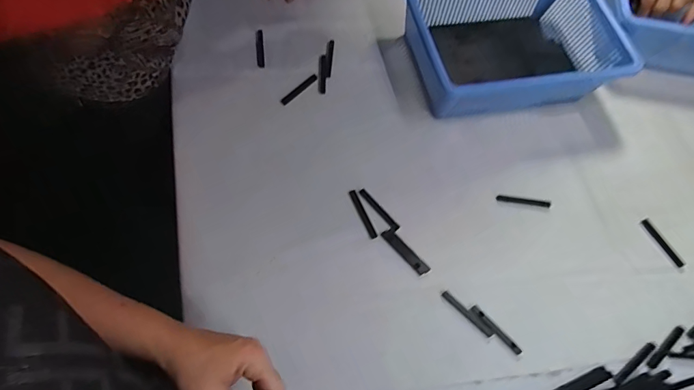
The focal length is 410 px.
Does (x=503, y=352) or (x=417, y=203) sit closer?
(x=503, y=352)

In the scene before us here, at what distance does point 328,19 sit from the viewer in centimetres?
75.1

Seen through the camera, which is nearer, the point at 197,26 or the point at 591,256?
the point at 591,256

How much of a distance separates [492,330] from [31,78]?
30.28 inches

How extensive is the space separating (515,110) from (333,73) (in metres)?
0.30

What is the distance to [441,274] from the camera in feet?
1.85

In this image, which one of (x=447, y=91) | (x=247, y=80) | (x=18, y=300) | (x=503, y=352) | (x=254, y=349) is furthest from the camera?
(x=247, y=80)

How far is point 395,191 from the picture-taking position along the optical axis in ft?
1.97

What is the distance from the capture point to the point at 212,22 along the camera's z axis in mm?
721

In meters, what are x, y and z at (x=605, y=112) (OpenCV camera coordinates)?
(0.414, -0.132, 0.715)

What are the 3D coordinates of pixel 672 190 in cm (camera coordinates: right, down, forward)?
(48.9, -0.6, 67.6)

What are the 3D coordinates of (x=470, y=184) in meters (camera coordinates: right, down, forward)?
(0.179, -0.015, 0.628)

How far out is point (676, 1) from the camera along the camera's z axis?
0.86 meters

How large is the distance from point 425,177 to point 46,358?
507 mm

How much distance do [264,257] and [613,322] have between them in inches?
18.33

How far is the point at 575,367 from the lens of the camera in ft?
1.76

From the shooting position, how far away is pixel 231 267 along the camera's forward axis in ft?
1.72

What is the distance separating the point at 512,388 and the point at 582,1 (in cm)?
65.8

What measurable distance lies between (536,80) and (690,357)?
411 millimetres

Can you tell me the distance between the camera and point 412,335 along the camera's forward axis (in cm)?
52.4

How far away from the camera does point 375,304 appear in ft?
1.75

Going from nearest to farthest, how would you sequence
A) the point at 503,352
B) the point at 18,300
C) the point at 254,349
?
the point at 18,300 < the point at 254,349 < the point at 503,352

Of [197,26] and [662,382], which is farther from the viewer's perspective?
[197,26]
